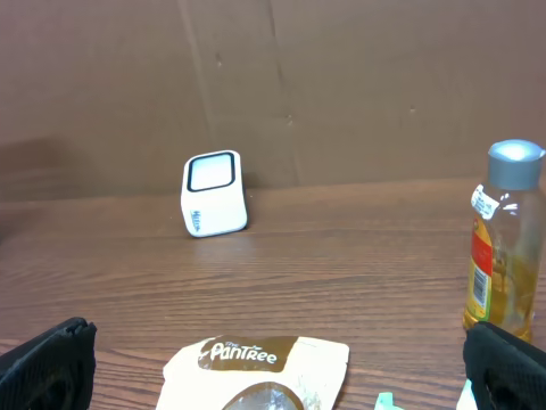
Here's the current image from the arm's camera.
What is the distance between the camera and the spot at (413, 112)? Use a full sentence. As far as I can tell, the spot at (413, 112) is 0.549 m from the camera.
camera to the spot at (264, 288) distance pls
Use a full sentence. The distance between the camera and the spot at (264, 288) comes out to 0.411 m.
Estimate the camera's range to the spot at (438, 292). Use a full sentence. The camera depth at the spot at (438, 292) is 0.355 m.
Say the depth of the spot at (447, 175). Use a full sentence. The distance from the camera to the spot at (447, 175) is 0.576 m.
